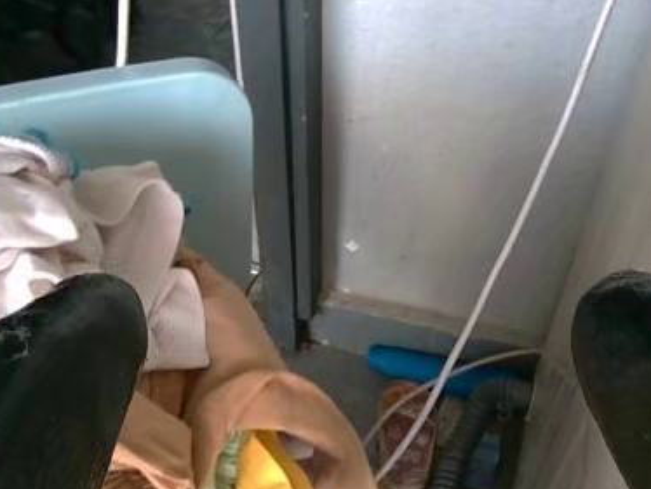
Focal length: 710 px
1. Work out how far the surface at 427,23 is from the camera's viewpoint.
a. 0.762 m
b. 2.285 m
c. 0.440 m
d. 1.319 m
a.
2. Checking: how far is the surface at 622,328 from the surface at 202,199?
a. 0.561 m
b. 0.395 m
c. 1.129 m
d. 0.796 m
b.
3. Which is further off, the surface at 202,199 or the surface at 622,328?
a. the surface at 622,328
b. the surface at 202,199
b.
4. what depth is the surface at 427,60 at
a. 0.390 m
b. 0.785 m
b.
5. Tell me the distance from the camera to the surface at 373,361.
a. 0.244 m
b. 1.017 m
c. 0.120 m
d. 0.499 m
b.
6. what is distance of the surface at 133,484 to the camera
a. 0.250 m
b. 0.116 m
a.
